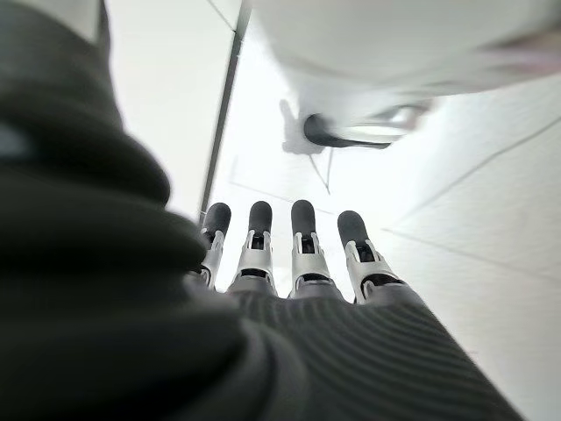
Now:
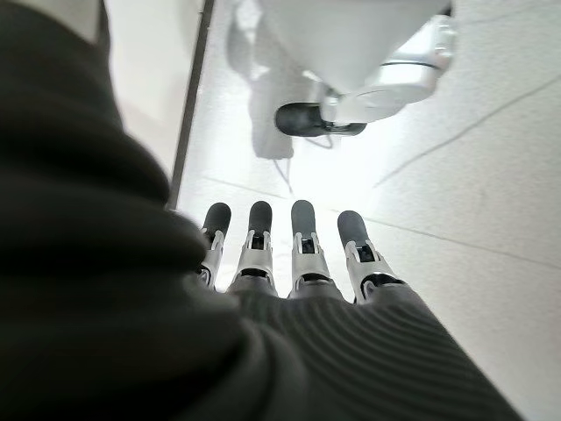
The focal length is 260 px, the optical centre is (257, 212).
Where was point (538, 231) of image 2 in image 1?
out of view
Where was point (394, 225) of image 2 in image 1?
[426, 242]
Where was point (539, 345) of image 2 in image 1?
out of view
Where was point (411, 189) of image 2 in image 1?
[445, 206]
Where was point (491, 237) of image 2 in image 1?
[531, 259]
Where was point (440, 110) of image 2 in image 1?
[479, 125]
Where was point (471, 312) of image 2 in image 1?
[505, 336]
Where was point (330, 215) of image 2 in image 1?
hidden
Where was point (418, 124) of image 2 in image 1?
[455, 140]
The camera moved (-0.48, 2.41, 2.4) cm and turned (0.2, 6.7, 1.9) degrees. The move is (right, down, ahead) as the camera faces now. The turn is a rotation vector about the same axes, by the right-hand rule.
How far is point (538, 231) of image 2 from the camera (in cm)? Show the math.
In image 1: out of view, so can't triangulate
Depth ≈ 48.0 cm
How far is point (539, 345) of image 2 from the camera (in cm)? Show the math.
In image 1: out of view, so can't triangulate
Depth ≈ 50.2 cm
